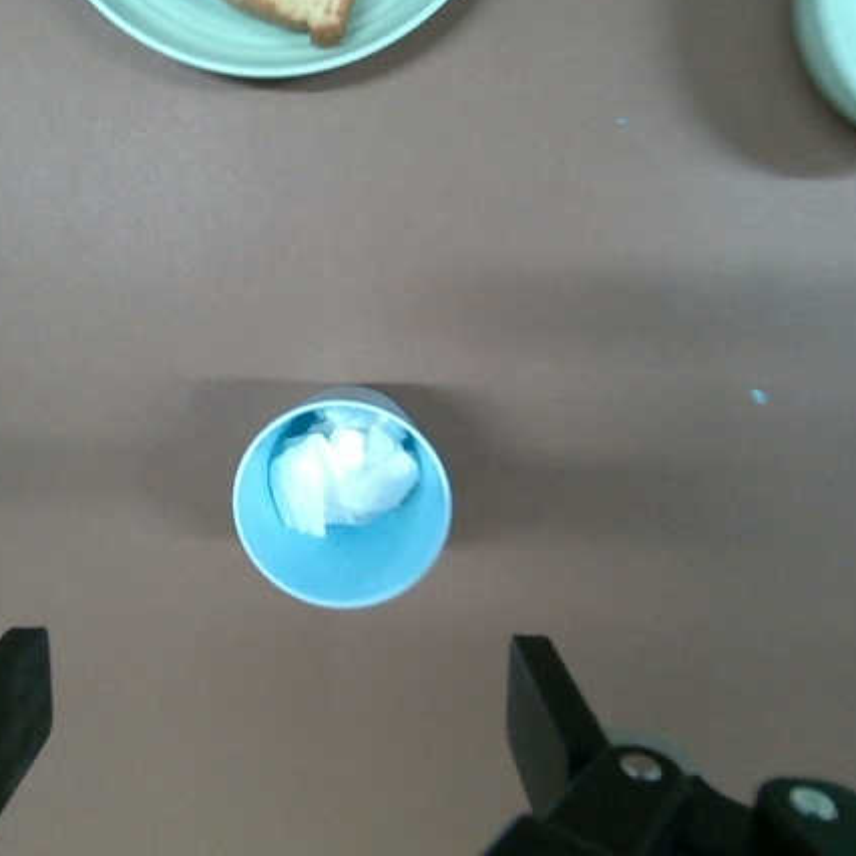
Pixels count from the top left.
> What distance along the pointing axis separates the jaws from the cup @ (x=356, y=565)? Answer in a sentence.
The approach-axis offset between the TCP and the cup @ (x=356, y=565) is 13.9 centimetres.
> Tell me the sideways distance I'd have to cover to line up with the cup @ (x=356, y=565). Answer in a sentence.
The lateral move that lines the hand up with the cup @ (x=356, y=565) is 2.1 centimetres right.
